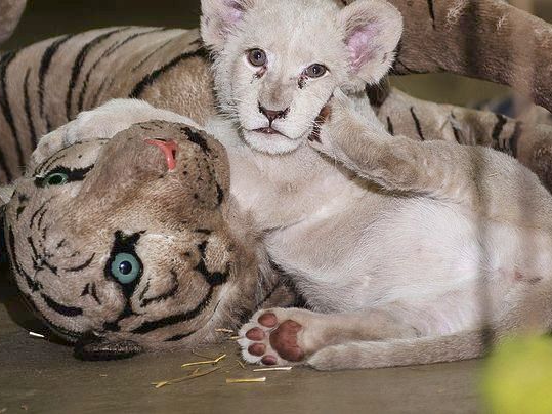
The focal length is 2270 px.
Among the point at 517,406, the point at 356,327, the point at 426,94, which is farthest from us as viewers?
the point at 426,94

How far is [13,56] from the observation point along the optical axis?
7.87 metres

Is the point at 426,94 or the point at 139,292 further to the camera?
the point at 426,94

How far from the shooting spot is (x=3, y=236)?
5.15 meters

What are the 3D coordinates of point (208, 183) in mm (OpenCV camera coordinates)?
(-148, -51, 4991)

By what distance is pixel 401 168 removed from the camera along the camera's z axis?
5.13 metres

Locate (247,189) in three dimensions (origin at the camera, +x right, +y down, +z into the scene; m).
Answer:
(-0.07, -0.04, 5.40)

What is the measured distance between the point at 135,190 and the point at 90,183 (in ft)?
0.31

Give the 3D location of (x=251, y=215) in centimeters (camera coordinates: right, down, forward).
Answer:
(-6, 2, 535)

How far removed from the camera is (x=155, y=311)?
4.76m

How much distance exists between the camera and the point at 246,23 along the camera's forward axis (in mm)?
5658

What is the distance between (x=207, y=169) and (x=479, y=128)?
234cm

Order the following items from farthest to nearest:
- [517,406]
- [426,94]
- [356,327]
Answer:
[426,94] → [356,327] → [517,406]

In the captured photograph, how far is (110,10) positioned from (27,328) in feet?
51.4

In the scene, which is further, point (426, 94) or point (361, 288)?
point (426, 94)

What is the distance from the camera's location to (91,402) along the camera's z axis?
4517 millimetres

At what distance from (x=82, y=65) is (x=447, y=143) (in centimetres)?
221

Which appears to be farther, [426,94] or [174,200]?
[426,94]

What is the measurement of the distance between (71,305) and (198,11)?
6.65 ft

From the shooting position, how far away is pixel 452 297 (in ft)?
17.0

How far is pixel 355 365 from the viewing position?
4.64 metres

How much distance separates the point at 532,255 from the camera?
5130 millimetres

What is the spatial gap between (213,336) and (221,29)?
1016 mm
